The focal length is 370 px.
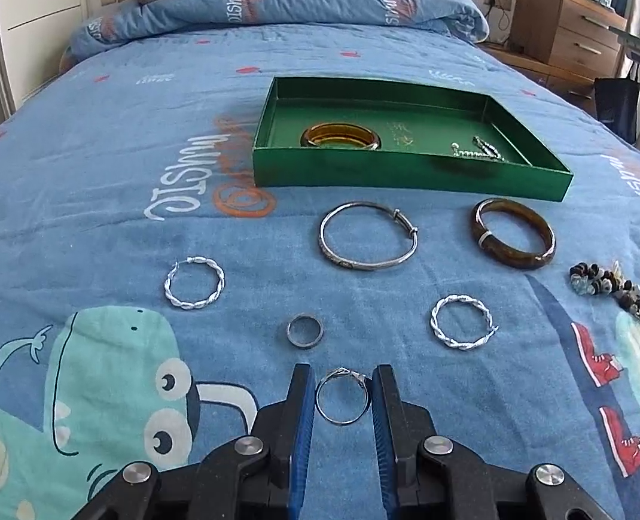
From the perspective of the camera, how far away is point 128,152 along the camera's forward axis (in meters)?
0.362

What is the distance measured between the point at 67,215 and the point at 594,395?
0.438m

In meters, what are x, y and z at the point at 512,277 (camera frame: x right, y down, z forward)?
(0.134, 0.011, 0.231)

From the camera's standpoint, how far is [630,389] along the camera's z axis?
0.169 metres

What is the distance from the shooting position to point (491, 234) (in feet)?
0.806

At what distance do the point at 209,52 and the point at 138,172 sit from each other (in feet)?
1.898

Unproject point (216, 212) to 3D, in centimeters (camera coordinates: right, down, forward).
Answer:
(-8.0, -3.7, 27.5)

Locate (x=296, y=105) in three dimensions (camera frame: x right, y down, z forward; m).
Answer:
(-0.032, -0.197, 0.439)

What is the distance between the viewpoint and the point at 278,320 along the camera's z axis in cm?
21.2

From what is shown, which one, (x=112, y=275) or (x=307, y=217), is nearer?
(x=112, y=275)

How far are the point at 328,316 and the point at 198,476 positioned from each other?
0.155 m

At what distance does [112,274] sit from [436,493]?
24.5 cm

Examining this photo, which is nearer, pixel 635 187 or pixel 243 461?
pixel 243 461

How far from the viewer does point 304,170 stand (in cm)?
29.2

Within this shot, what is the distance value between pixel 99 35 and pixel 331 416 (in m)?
1.431

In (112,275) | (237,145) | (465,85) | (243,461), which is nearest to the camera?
(243,461)

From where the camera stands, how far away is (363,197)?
0.292m

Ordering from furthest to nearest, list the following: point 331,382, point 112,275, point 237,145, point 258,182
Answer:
1. point 237,145
2. point 258,182
3. point 112,275
4. point 331,382

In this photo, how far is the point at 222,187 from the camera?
0.299 m

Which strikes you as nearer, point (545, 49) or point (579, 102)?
point (545, 49)

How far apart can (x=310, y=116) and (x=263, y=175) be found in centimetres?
15.7

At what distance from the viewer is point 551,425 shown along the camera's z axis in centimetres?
15.9

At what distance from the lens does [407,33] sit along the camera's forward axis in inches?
40.95
